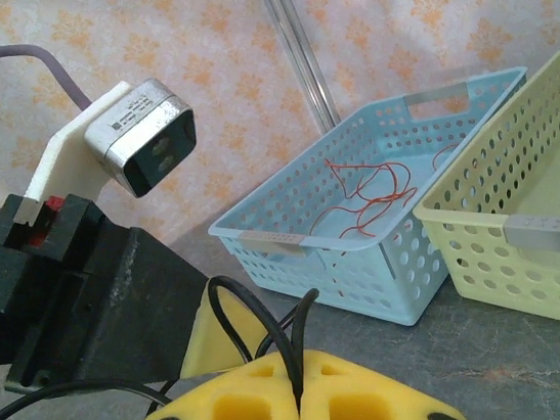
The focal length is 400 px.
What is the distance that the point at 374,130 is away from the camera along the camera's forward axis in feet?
1.751

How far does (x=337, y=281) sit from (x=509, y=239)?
129 mm

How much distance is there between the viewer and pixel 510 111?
1.052ft

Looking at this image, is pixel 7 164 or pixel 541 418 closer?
pixel 541 418

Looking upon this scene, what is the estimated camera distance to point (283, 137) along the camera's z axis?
0.777 metres

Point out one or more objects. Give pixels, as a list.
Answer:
- black cable (262, 313)

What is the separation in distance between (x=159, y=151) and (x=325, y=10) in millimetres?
579

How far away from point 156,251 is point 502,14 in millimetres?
481

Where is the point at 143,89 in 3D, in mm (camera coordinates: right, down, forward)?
(-60, -54, 182)

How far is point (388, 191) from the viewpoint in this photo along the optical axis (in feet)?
1.529

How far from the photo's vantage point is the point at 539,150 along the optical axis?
0.349m

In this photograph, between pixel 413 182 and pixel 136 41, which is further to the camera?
pixel 136 41

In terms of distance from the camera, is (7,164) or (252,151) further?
(252,151)

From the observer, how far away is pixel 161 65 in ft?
2.155

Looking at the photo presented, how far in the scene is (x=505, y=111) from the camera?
317 mm

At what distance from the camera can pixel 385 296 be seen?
0.879ft

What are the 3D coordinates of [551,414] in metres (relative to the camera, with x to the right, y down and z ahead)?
(0.135, 0.102, 0.188)

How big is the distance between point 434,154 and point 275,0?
42.3 cm
